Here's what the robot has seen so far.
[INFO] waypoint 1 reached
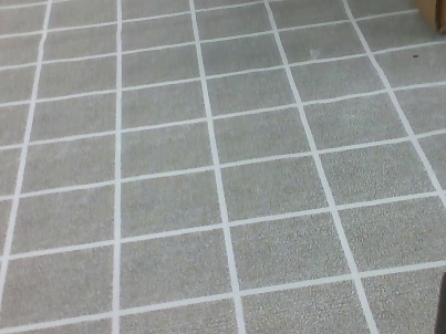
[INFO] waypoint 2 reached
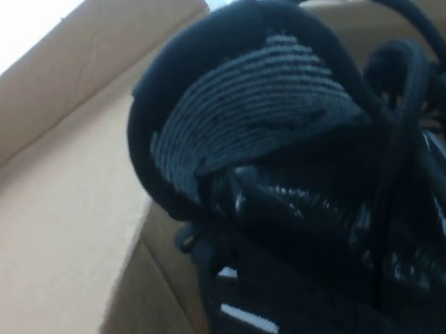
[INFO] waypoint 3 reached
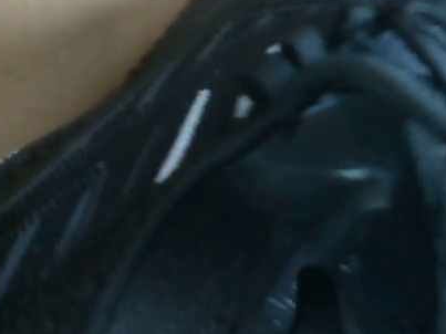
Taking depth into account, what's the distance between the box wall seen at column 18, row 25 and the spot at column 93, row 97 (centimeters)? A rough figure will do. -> Close to 3 cm.
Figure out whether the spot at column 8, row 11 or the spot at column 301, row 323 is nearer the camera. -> Pretty sure it's the spot at column 301, row 323.
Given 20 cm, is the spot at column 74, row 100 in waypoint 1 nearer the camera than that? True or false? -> false
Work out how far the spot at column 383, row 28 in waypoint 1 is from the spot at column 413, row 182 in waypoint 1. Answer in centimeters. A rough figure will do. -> Best guess: 13 cm.
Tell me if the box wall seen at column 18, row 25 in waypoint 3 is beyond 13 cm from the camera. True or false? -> true
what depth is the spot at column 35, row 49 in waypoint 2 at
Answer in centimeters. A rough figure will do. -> 36 cm from the camera.
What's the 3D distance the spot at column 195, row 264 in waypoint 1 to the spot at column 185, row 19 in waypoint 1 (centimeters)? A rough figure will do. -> roughly 21 cm
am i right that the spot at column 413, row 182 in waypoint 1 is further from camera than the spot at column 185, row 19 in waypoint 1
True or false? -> false
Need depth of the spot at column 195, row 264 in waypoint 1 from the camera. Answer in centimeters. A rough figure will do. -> Somewhere near 28 cm.
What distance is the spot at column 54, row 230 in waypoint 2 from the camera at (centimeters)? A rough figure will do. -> Maybe 28 cm.
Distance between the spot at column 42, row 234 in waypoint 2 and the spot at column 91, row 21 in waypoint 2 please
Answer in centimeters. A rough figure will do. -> The distance is about 12 cm.
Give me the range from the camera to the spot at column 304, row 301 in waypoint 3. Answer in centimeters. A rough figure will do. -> It's 10 cm away.
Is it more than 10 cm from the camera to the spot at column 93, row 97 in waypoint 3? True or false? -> true
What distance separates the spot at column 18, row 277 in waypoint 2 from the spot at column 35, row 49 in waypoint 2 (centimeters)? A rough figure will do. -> About 14 cm, straight-line.
